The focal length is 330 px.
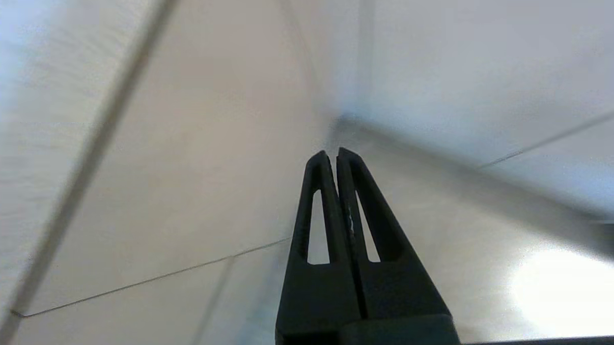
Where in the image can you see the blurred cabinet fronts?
(199, 159)

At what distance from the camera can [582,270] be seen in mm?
820

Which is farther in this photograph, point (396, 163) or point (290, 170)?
point (396, 163)

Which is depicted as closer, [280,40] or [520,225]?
[280,40]

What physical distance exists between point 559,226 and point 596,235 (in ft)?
0.289

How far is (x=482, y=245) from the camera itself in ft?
2.863

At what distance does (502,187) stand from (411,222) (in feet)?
0.864

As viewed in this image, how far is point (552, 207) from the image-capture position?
0.860 metres

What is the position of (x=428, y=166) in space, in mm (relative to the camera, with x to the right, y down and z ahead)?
(343, -16, 928)

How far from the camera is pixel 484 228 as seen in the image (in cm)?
87.7

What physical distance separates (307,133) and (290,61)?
0.708ft

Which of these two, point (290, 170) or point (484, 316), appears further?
point (484, 316)

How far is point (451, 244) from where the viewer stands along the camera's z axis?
0.887m

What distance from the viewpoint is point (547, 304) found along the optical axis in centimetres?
82.2

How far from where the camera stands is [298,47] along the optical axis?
1.474 ft

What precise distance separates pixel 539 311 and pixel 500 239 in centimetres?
20.1

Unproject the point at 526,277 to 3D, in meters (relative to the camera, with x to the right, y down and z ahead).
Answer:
(0.573, 0.274, 0.842)

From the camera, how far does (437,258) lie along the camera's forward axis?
2.913 feet
